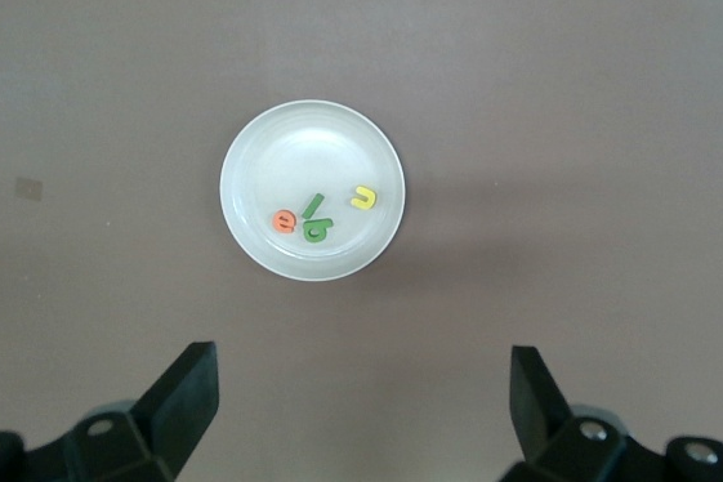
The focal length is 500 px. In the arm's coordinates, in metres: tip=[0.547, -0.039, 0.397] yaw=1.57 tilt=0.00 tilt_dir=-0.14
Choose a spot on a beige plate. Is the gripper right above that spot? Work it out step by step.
Beige plate: at (297, 155)
Spot straight below the gripper: (388, 186)
Offset right in the picture ≈ -0.100 m
Offset up in the picture ≈ 0.036 m
Picture right, in the arm's axes = (cos(yaw), sin(yaw)) = (cos(1.57), sin(1.57)) = (0.001, 1.000)
Picture up, in the arm's axes = (-sin(yaw), cos(yaw)) = (-1.000, 0.001)
Move = offset right × picture right + offset up × picture up = -0.100 × (0.001, 1.000) + 0.036 × (-1.000, 0.001) = (-0.036, -0.100) m
Goal = tip + move = (0.547, -0.039) + (-0.036, -0.100) = (0.511, -0.139) m
Length of the move = √((-0.036)² + (-0.100)²) = 0.106 m
Lined up (within 0.02 m)? 0.106 ≥ 0.02, so no
